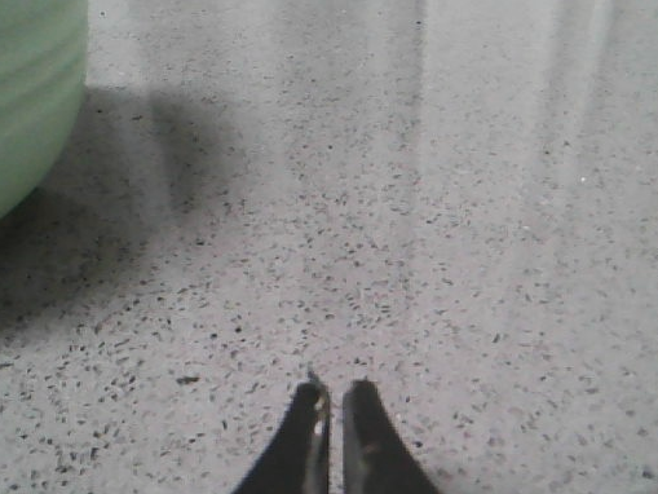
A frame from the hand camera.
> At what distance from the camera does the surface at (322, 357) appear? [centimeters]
18.1
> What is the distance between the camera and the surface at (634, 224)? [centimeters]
22.7
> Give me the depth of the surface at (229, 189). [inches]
10.2
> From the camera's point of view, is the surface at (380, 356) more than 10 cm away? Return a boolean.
True
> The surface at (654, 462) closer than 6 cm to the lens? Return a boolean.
False
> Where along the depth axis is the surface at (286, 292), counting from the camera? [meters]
0.204
